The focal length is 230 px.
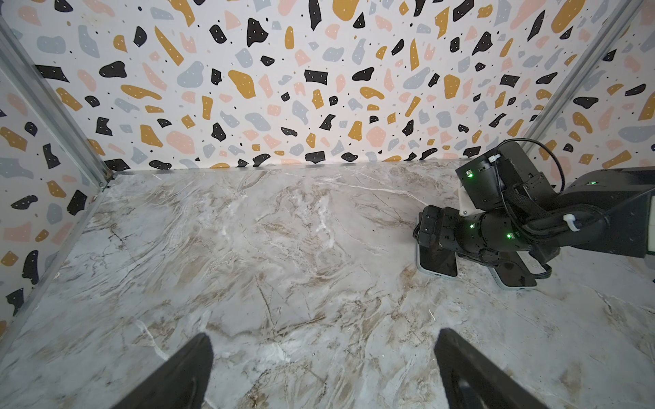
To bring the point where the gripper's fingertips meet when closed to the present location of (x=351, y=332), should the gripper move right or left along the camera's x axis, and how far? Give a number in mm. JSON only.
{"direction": "right", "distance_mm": 45}

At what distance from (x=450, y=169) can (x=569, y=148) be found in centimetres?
32.1

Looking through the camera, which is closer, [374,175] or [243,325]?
[243,325]

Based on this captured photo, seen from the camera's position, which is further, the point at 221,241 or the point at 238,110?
the point at 238,110

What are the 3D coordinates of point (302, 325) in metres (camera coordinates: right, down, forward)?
(-0.033, 0.160, 0.360)

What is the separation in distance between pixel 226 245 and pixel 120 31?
397 millimetres

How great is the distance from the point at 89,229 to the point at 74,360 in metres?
0.24

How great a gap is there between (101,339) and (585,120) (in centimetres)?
111.4

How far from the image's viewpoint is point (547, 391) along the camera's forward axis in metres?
0.33

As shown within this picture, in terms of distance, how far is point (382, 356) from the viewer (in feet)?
1.12

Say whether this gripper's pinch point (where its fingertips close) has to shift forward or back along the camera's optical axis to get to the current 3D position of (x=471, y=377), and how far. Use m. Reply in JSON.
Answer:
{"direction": "back", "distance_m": 0.022}

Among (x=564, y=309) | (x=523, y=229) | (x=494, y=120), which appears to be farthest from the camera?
(x=494, y=120)

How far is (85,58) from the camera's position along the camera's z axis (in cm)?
42.0

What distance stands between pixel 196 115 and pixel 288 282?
41.1cm

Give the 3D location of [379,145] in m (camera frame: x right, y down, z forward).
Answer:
(0.163, -0.189, 0.659)

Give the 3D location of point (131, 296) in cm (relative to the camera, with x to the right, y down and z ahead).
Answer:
(-30.9, 12.1, 37.0)

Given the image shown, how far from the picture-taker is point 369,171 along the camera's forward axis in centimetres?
62.8

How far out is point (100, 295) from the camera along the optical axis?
14.48 inches

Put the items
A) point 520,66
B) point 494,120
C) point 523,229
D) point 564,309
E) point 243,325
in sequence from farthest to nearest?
1. point 494,120
2. point 520,66
3. point 564,309
4. point 243,325
5. point 523,229

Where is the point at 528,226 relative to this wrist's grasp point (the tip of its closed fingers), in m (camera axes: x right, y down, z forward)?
(0.225, -0.041, 0.157)

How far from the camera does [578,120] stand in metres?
0.61

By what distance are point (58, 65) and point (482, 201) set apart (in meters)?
0.74

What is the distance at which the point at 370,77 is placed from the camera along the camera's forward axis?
0.53 m

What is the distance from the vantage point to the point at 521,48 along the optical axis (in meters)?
0.54

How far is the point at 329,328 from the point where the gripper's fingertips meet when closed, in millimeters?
289

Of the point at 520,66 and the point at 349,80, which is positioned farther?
the point at 520,66

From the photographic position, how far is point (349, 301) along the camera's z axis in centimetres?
39.0
